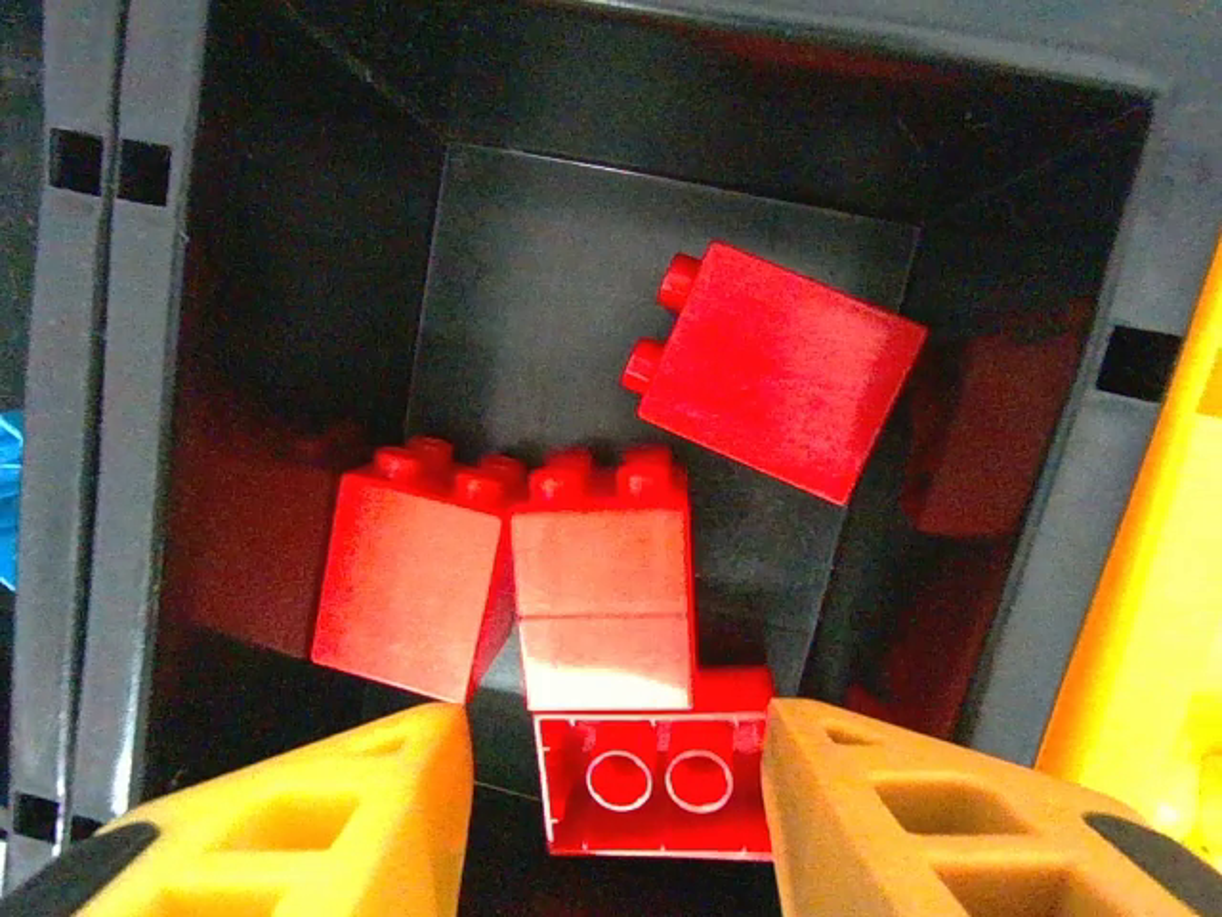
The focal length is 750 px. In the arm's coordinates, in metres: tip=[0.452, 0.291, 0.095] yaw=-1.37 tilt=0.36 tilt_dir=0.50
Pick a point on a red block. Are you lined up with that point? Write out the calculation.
Red block: pixel (778, 371)
Going straight down, the gripper lands at: (638, 632)
Offset right in the picture ≈ 0.024 m
Offset up in the picture ≈ 0.046 m
Picture right, in the arm's axes = (cos(yaw), sin(yaw)) = (cos(-1.37), sin(-1.37)) = (0.199, -0.980)
Picture up, in the arm's axes = (-sin(yaw), cos(yaw)) = (0.980, 0.199)
Move = offset right × picture right + offset up × picture up = 0.024 × (0.199, -0.980) + 0.046 × (0.980, 0.199) = (0.050, -0.014) m
New position = tip + move = (0.452, 0.291) + (0.050, -0.014) = (0.502, 0.277) m
Length of the move = √(0.050² + (-0.014)²) = 0.052 m
Lined up (within 0.02 m)? 0.052 ≥ 0.02, so no
